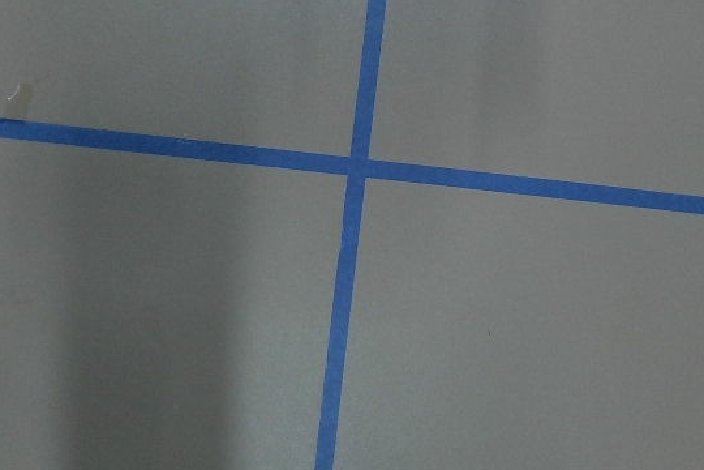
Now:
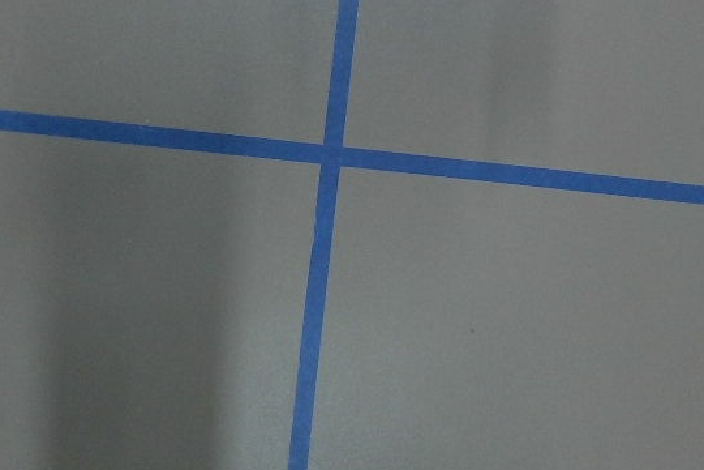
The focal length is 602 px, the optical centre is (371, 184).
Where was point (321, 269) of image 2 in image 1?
[347, 275]
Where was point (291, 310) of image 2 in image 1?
[319, 313]
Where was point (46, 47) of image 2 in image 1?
[91, 65]
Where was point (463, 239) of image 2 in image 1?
[481, 247]
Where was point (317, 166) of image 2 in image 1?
[344, 177]
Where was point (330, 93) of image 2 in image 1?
[357, 109]
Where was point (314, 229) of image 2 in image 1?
[341, 236]
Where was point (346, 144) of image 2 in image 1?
[371, 156]
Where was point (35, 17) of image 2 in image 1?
[81, 37]
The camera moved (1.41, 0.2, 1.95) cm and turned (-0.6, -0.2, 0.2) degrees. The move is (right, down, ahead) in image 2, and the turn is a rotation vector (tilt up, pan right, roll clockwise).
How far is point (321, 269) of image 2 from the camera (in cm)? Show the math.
In image 1: (347, 275)
Lens distortion: small
Without the rotation = (347, 275) rotated by (0.6, 0.2, -0.2) degrees = (349, 269)
Parallax in x = 349 - 321 = 28 px
Pixels from centre = 349 - 371 = -22 px
Depth = (focal length * move right - pixels from centre * move ahead) / parallax = (602 * 1.41 - (-22) * 1.95) / 28 = (848.82 - (-42.9)) / 28 = 891.72 / 28 = 31.8 cm
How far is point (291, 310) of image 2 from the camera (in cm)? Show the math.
In image 1: (319, 313)
Lens distortion: small
Without the rotation = (319, 313) rotated by (0.6, 0.2, -0.2) degrees = (322, 307)
Parallax in x = 322 - 291 = 31 px
Pixels from centre = 322 - 371 = -49 px
Depth = (focal length * move right - pixels from centre * move ahead) / parallax = (602 * 1.41 - (-49) * 1.95) / 31 = (848.82 - (-95.55)) / 31 = 944.37 / 31 = 30.5 cm
